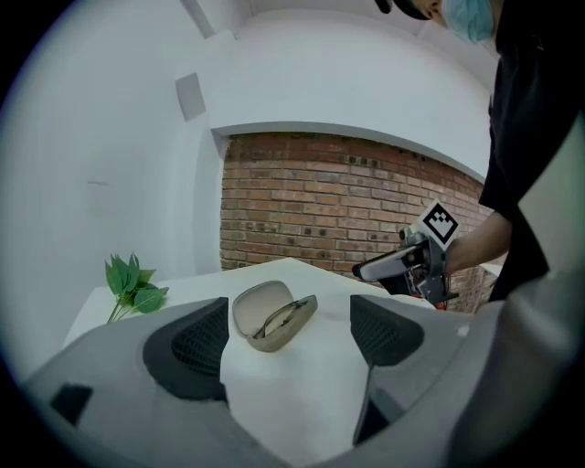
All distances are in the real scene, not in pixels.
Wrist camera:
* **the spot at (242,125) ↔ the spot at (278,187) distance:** 14.4 in
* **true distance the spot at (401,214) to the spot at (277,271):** 29.3 in
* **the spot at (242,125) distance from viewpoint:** 21.9 in
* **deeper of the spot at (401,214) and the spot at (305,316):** The spot at (401,214)
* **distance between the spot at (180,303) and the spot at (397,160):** 44.6 in
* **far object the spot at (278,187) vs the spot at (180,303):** The spot at (278,187)
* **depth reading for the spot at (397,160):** 25.3 in
